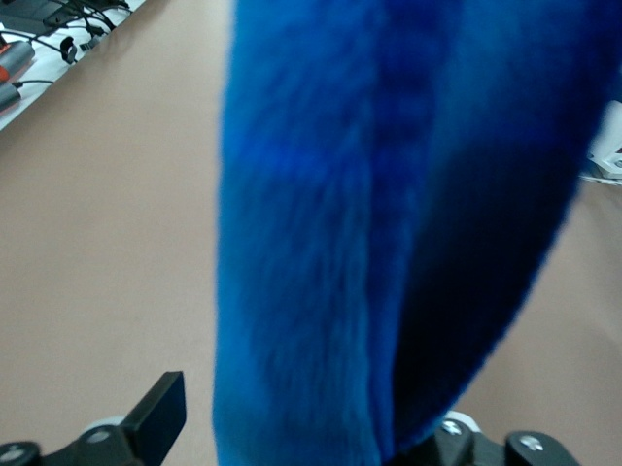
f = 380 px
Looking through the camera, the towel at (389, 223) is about 81 millimetres away.
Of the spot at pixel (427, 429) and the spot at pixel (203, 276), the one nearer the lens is the spot at pixel (427, 429).
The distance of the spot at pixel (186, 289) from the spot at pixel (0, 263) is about 207 millimetres.
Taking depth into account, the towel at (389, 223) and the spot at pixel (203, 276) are 393 millimetres apart.
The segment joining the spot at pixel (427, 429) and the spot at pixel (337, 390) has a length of 33 millimetres.
